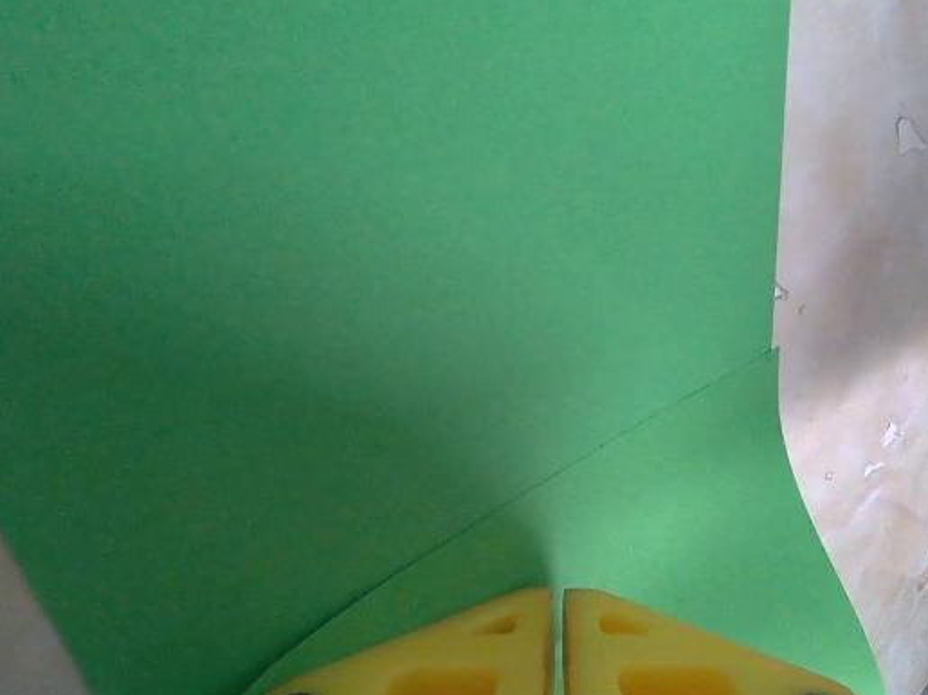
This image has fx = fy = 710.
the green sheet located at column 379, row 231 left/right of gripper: Left
